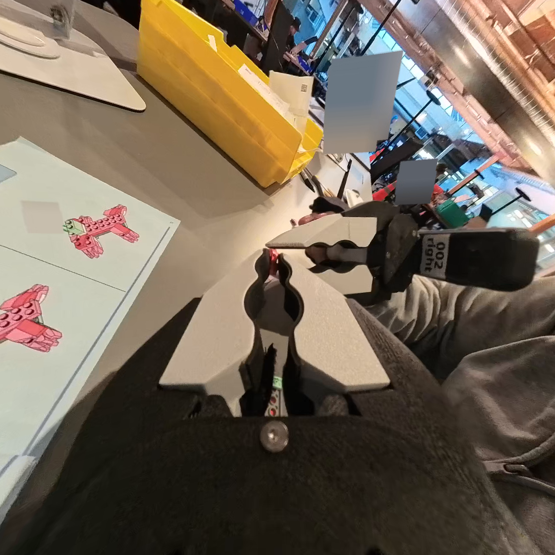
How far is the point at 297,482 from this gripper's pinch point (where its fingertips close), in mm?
121

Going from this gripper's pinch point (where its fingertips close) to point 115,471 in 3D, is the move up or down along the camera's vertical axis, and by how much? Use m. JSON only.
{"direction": "down", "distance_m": 0.053}

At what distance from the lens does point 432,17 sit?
4.093 metres

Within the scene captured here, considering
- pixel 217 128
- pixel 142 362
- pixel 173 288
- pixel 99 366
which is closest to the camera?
pixel 142 362

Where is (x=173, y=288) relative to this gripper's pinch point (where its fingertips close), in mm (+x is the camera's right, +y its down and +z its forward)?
(-83, 24, 32)

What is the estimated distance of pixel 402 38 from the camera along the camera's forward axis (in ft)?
15.647

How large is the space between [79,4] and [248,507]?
27.01 inches

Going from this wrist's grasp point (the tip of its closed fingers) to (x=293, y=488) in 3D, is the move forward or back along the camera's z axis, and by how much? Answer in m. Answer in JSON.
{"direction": "back", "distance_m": 0.109}

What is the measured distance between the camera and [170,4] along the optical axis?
33.7 cm

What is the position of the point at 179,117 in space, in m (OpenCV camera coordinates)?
(-0.154, -0.251, 0.365)

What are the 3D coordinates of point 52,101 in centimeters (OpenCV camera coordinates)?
(-21.6, -16.9, 22.3)

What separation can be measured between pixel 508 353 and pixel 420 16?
258.33 inches

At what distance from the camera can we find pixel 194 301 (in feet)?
0.308

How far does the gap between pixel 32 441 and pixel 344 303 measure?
14.5cm

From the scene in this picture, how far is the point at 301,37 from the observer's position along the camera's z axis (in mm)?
4750

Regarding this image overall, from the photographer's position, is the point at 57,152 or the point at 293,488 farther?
the point at 57,152

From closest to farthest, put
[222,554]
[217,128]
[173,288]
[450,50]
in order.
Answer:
[222,554] → [173,288] → [217,128] → [450,50]

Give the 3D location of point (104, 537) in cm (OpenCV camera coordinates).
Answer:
(-2.8, 4.2, 3.8)

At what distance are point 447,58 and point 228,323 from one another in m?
6.615

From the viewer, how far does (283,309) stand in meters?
0.249

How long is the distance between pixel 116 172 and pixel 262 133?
215 mm

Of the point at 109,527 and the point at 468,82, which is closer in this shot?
the point at 109,527

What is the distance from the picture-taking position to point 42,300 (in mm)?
130

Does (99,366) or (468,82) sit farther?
(468,82)

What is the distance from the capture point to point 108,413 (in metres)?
0.058

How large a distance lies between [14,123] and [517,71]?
6.466 m

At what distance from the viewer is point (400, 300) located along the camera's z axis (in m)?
0.335
